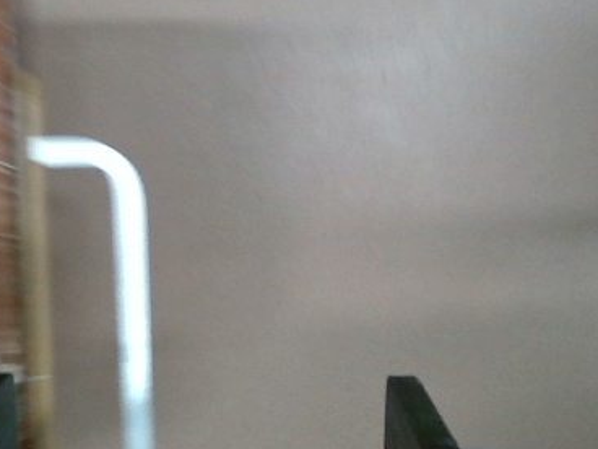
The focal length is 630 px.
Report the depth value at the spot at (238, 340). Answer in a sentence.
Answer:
The spot at (238, 340) has a depth from the camera of 34 cm.
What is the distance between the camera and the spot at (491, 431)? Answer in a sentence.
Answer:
The camera sees the spot at (491, 431) at a depth of 38 cm.
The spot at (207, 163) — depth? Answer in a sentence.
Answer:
The depth of the spot at (207, 163) is 33 cm.
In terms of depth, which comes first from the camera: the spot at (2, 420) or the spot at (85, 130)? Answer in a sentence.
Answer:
Out of the spot at (2, 420) and the spot at (85, 130), closest to the camera is the spot at (2, 420).
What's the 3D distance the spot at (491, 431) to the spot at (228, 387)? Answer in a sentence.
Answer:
The actual distance between the spot at (491, 431) and the spot at (228, 387) is close to 15 cm.
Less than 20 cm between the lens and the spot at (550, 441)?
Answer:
Nope.
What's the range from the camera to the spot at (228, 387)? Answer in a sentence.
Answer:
From the look of it, the spot at (228, 387) is 34 cm from the camera.
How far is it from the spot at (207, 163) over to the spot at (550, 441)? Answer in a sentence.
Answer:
A straight line from the spot at (207, 163) to the spot at (550, 441) would be 25 cm long.
